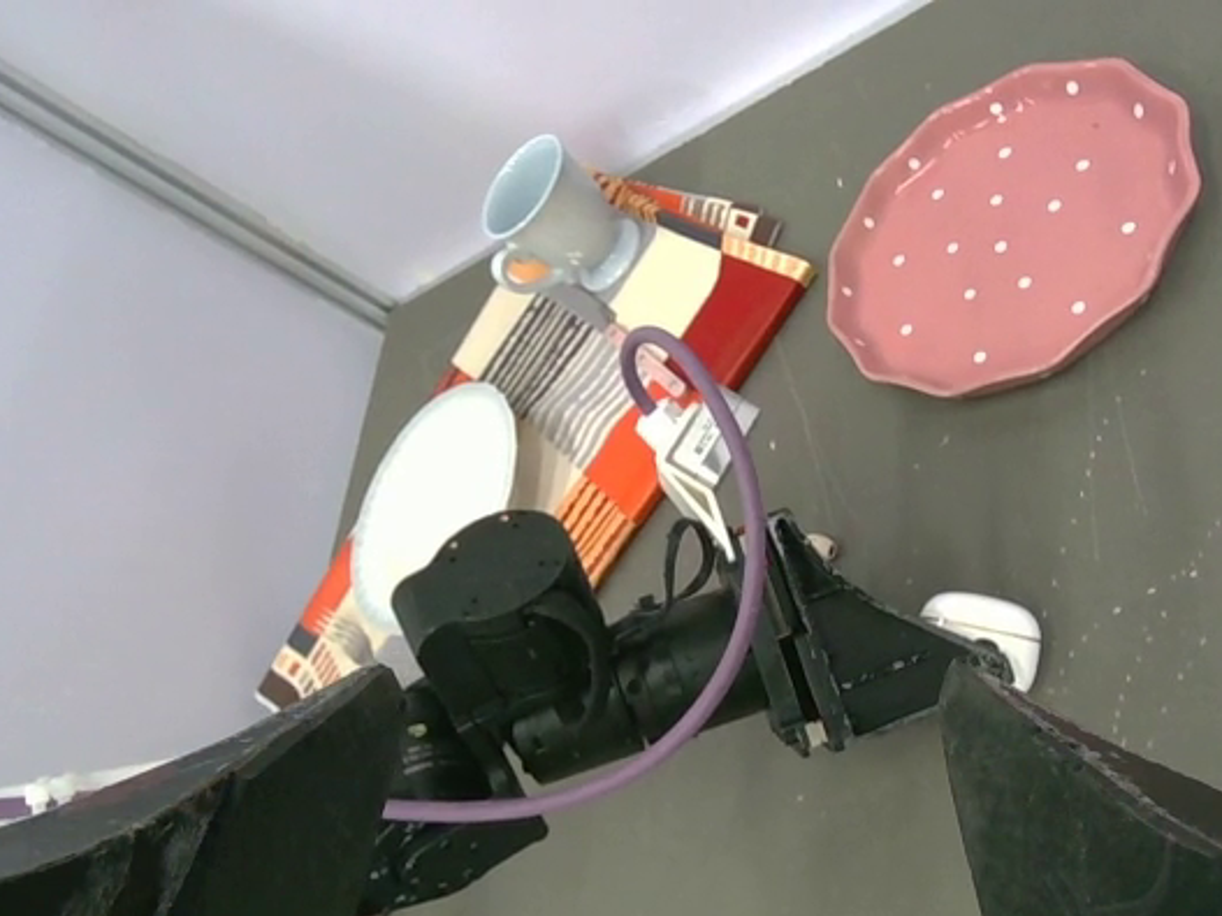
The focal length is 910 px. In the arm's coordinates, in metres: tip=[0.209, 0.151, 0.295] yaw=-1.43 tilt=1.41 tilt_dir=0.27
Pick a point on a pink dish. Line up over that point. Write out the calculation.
Pink dish: pixel (1014, 230)
Going straight down, the gripper lands at: (1152, 890)
Gap right in the image: about 0.011 m, ignoring height (the point only appears left of the landing spot because of the viewpoint)
Gap up in the image: about 0.327 m
Image right, in the arm's axes = (cos(yaw), sin(yaw)) = (cos(-1.43), sin(-1.43)) = (0.140, -0.990)
Image up, in the arm's axes = (-sin(yaw), cos(yaw)) = (0.990, 0.140)
Move = gap right * image right + gap up * image up = 0.011 * (0.140, -0.990) + 0.327 * (0.990, 0.140) = (0.325, 0.035) m
New position = tip + move = (0.209, 0.151) + (0.325, 0.035) = (0.534, 0.186) m
Length of the move = sqrt(0.325^2 + 0.035^2) = 0.327 m
Lined up before moving (within 0.02 m)? 0.327 >= 0.02, so no
